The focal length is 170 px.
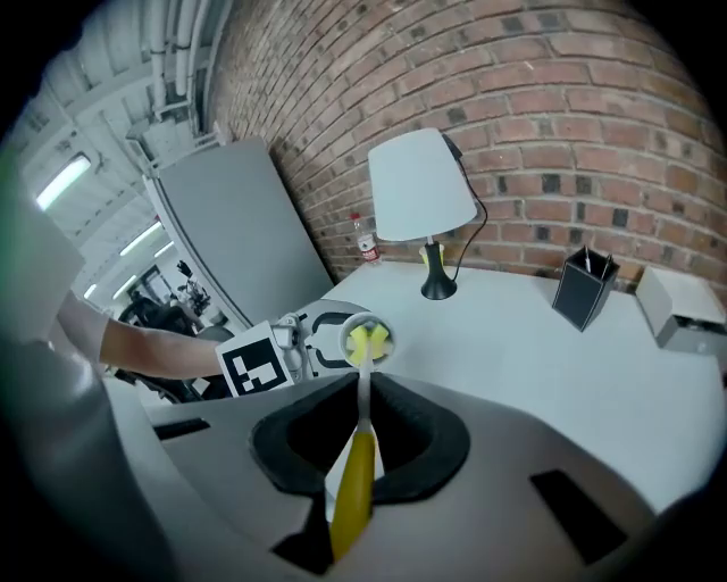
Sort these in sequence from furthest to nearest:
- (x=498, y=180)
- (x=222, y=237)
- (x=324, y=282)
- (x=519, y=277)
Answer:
(x=324, y=282)
(x=222, y=237)
(x=519, y=277)
(x=498, y=180)

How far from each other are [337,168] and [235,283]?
629 millimetres

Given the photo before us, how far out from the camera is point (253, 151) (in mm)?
580

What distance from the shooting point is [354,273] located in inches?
28.23

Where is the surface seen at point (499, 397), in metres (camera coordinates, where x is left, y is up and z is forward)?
(-0.203, -0.166, 0.198)

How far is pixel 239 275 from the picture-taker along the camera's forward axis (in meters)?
0.65

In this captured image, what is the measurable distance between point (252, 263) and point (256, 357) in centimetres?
68.9

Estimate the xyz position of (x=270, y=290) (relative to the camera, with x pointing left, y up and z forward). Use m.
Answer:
(0.453, -0.009, 0.759)

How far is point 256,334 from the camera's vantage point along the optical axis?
0.517 ft

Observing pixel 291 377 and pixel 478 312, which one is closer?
pixel 291 377

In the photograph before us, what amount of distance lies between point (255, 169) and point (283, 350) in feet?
2.78

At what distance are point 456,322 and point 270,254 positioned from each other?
0.79m

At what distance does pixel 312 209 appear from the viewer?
809 millimetres

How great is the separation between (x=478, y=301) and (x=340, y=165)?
2.049 feet

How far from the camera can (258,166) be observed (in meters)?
0.61

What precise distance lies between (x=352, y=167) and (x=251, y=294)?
2.208 ft

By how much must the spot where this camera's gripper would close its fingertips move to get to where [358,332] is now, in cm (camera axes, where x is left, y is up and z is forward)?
(0.2, 0.3, 8.6)

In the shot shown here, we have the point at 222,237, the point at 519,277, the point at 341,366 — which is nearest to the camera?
the point at 341,366

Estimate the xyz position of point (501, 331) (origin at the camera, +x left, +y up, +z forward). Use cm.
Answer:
(-26.6, -8.4, 28.2)

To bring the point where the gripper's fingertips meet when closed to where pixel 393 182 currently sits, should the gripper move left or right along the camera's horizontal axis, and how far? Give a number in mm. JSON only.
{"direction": "right", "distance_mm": 53}

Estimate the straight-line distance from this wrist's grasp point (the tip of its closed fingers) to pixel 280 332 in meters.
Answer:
0.11

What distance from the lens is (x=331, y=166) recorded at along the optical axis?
1.866 ft

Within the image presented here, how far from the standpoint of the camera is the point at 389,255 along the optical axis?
26.81 inches

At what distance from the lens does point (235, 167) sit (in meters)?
0.55

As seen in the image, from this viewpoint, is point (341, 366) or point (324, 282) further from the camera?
point (324, 282)

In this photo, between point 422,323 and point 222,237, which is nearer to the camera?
point 422,323

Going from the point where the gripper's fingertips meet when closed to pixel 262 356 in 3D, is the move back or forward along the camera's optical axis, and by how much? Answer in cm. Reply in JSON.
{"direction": "forward", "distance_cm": 4.7}
